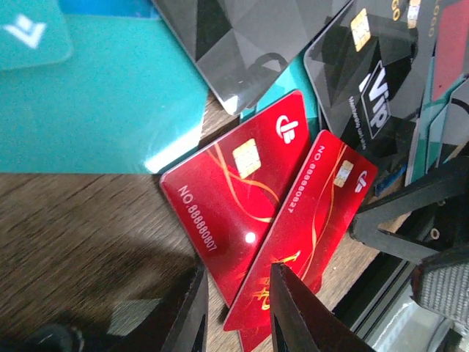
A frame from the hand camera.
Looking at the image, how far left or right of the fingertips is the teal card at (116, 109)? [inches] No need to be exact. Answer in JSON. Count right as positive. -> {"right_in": -1}
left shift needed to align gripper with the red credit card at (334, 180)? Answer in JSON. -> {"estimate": false}
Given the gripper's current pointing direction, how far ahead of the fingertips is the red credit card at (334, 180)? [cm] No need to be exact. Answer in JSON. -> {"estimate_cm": 3}
